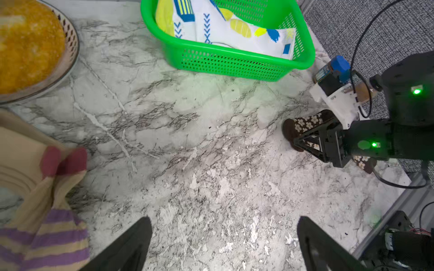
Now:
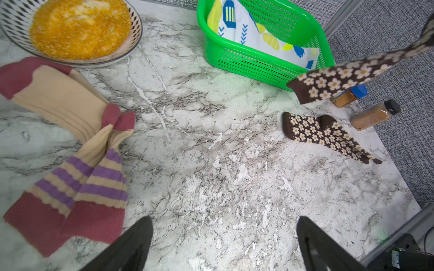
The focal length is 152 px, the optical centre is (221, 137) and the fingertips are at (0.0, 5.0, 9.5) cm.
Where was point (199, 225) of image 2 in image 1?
[181, 259]
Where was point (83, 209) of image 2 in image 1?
out of view
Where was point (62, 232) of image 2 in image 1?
out of view
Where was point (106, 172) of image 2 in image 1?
[51, 238]
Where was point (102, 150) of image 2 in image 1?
[46, 207]
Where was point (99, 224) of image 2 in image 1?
out of view
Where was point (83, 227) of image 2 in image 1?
out of view
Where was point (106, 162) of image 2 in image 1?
[49, 227]
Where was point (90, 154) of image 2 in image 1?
[28, 218]
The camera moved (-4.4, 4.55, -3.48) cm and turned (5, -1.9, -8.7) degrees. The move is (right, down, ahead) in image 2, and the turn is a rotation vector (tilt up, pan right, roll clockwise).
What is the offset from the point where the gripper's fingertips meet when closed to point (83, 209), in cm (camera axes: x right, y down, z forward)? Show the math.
Same point in image 1: out of view, so can't triangulate
Depth by eye ≈ 18.3 cm
Right of the camera ≈ -16.7 cm
Down from the camera ≈ 8.1 cm
From the fingertips = (right, down, depth) - fingertips = (-16.7, 8.1, 18.3) - (0.0, 5.0, 9.5) = (-16.7, 3.1, 8.8) cm
Between the fingers? no
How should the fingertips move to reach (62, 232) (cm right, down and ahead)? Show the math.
Same point in image 1: out of view, so can't triangulate
Depth by eye ≈ 17.5 cm
Right of the camera ≈ -18.5 cm
Down from the camera ≈ 10.1 cm
From the fingertips = (right, down, depth) - fingertips = (-18.5, 10.1, 17.5) - (0.0, 5.0, 9.5) = (-18.5, 5.1, 8.0) cm
Between the fingers? no
